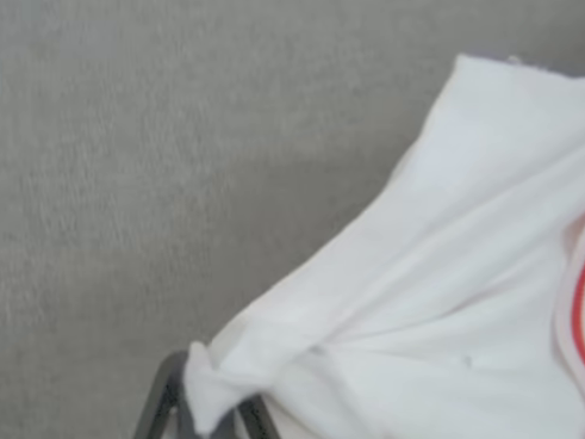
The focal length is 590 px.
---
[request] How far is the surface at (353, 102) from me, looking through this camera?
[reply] About 10.7 inches
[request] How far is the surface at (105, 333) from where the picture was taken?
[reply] About 8.3 inches
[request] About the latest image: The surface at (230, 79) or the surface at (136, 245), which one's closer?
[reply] The surface at (136, 245)
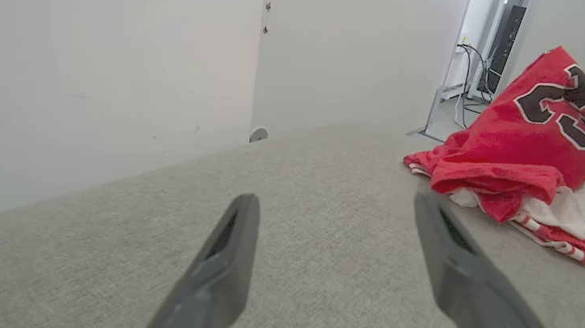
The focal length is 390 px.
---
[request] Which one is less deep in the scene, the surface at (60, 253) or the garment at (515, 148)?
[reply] The surface at (60, 253)
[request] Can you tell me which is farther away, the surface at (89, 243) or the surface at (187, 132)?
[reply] The surface at (187, 132)
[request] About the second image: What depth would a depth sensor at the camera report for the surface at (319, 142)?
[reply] About 17.3 inches
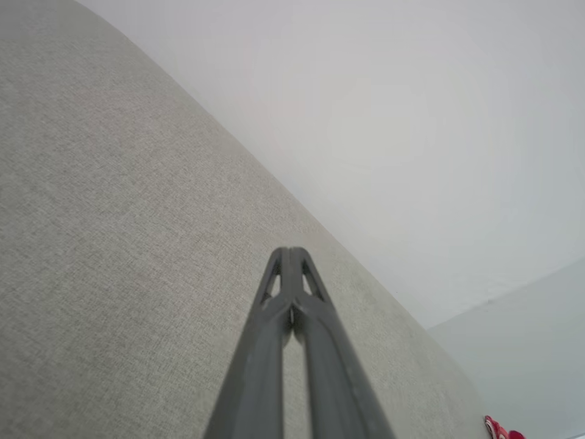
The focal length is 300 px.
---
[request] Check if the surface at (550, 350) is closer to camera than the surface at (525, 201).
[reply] No
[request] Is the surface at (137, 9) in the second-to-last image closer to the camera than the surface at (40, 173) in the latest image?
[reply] No
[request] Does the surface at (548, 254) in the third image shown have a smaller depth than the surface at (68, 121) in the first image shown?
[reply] No
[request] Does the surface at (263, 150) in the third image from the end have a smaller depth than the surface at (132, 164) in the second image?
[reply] Yes
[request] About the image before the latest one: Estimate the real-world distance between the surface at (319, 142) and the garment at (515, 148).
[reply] About 7.9 inches
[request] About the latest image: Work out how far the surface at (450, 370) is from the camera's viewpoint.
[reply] About 20.7 inches
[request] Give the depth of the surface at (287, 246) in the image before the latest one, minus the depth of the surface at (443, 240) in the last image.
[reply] -16.8 inches
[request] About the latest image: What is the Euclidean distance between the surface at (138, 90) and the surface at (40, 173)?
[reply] About 7.1 inches
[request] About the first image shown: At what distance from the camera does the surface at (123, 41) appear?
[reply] About 10.9 inches
